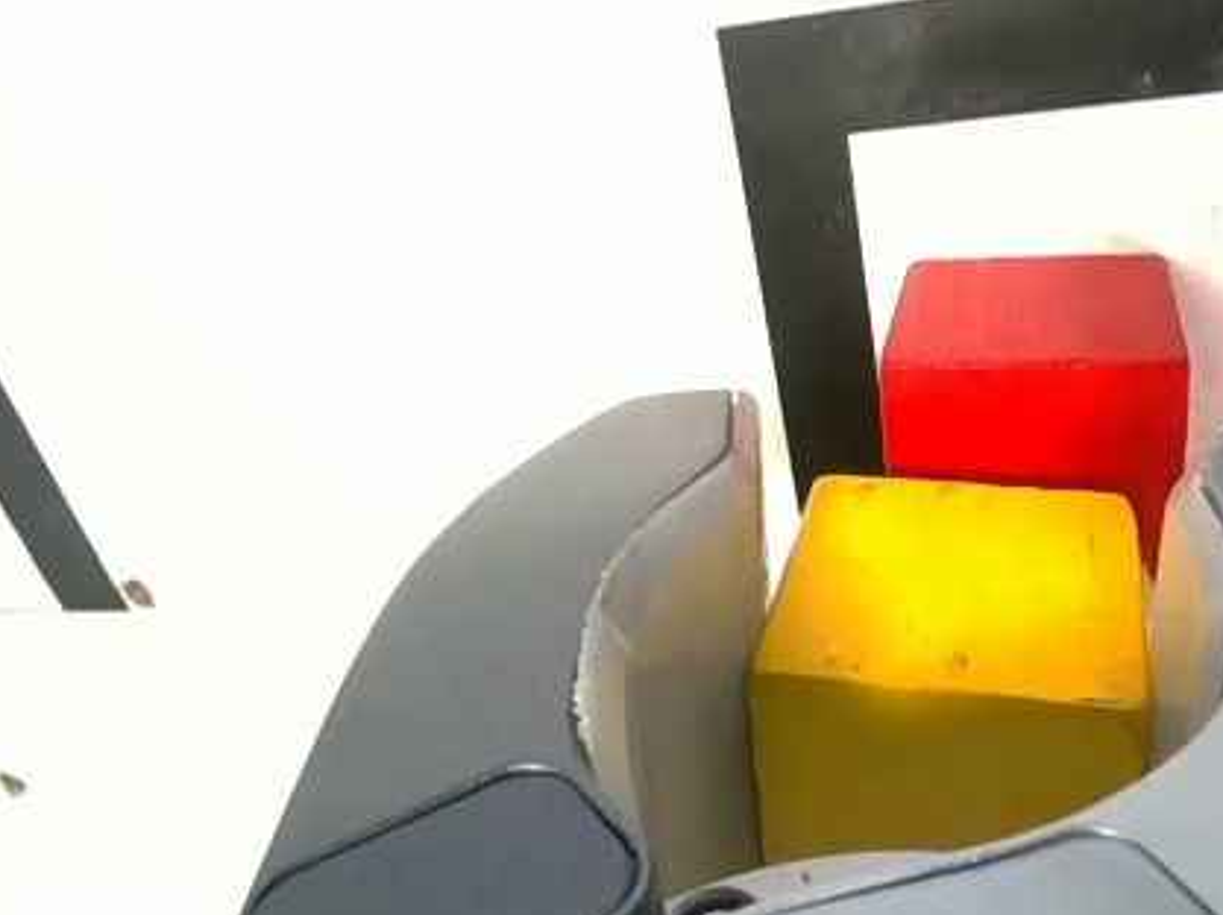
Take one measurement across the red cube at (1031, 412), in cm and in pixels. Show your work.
True size ~ 3.9 cm
Opposite edges: (881, 412), (1189, 412)
Apparent size = 1189 - 881 = 308 px
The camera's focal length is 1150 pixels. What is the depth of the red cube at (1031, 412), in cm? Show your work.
Distance from the camera = focal length * true size / apparent size = 1150 * 3.9 / 308 = 14.6 cm
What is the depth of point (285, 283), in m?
0.21
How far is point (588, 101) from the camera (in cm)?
18.3
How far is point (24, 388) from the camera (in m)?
0.24
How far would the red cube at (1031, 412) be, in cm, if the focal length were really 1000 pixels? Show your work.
Distance from the camera = focal length * true size / apparent size = 1000 * 3.9 / 308 = 12.7 cm
